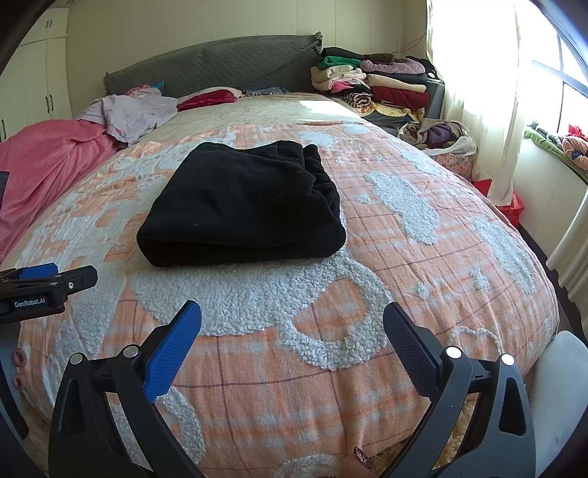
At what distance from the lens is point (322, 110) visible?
2.874 ft

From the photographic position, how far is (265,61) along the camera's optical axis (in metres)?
1.527

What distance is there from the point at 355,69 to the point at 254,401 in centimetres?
193.0

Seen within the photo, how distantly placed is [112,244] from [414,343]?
1.102 ft

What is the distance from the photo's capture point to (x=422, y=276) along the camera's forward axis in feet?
0.636

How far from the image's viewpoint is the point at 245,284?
19.4cm

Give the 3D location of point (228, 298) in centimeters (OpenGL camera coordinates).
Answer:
(-5.4, -4.9, -18.3)

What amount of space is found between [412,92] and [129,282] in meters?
1.956

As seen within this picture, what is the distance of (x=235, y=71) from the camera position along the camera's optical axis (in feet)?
5.053

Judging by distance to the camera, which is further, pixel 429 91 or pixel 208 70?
pixel 208 70

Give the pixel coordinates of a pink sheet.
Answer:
[48,162]

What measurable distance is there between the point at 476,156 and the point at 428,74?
0.884 meters

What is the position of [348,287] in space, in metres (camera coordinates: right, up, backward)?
(0.049, -0.041, -0.193)

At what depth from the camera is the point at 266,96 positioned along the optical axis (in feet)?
4.653

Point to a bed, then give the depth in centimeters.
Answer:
[368,294], 18.5 centimeters

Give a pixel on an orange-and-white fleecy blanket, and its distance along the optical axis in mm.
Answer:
(331,279), 199 mm

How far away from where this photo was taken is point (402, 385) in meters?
0.130

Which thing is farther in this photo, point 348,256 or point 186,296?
point 348,256

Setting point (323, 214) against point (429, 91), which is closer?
point (323, 214)

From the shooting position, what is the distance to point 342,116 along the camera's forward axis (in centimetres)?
78.3

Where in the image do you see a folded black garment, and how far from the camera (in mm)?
(243,206), 206 mm
